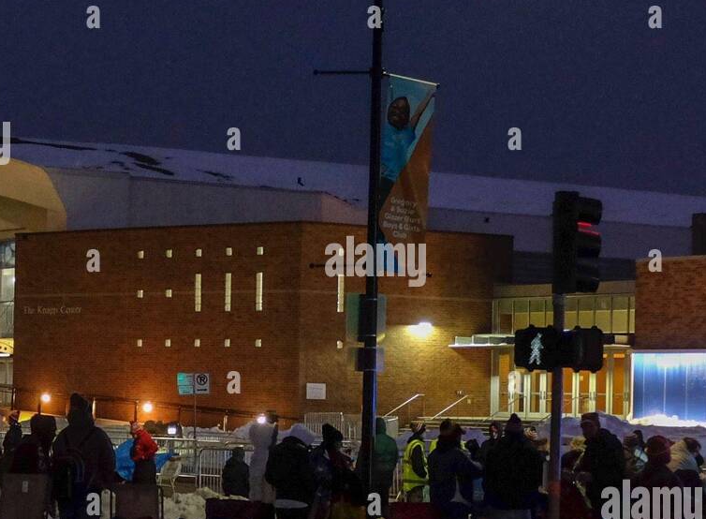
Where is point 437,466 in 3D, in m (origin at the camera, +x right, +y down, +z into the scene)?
(0.90, 2.20, 16.76)

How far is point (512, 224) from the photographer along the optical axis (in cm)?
7823

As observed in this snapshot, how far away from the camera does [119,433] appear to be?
1765 inches

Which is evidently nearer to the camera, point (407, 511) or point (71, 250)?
point (407, 511)

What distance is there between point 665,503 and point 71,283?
4838 cm

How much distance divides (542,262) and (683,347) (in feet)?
67.9

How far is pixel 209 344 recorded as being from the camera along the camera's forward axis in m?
54.6

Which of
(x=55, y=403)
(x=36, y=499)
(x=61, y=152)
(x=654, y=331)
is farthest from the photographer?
(x=61, y=152)

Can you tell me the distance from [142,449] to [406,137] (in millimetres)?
6429

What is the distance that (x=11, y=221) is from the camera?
63303mm

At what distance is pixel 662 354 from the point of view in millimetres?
49394

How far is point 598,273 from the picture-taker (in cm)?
1524

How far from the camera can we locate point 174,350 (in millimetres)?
55306

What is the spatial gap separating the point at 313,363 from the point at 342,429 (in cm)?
719

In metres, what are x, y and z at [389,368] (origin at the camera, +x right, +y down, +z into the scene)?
(1.24, 3.74, 54.03)

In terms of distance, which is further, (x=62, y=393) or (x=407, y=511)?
(x=62, y=393)

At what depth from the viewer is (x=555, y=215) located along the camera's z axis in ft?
49.2

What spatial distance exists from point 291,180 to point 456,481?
6111 cm

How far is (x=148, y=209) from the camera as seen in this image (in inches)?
2491

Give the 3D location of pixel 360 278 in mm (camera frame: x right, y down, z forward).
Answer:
(244, 667, 54725)

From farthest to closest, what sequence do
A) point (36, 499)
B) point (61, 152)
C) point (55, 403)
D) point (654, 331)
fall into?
point (61, 152), point (55, 403), point (654, 331), point (36, 499)

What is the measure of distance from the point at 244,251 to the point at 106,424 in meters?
7.58

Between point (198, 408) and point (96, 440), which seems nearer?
point (96, 440)
